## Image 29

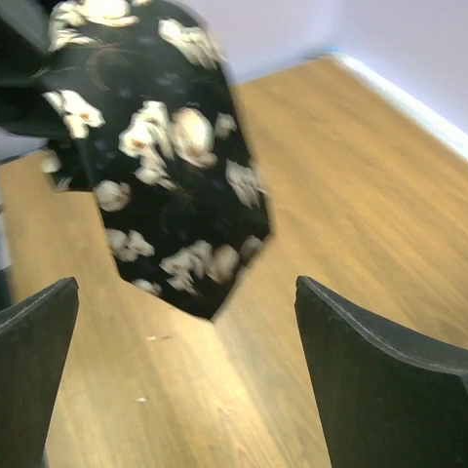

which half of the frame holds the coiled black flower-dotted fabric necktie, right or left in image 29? Left.
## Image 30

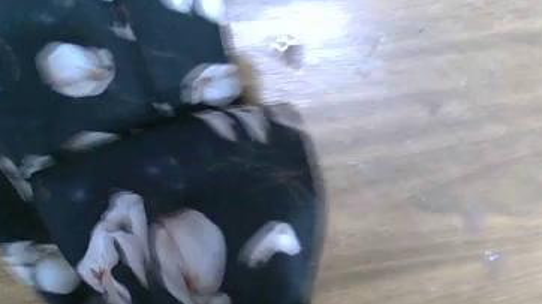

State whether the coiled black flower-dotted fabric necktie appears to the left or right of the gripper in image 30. Left.
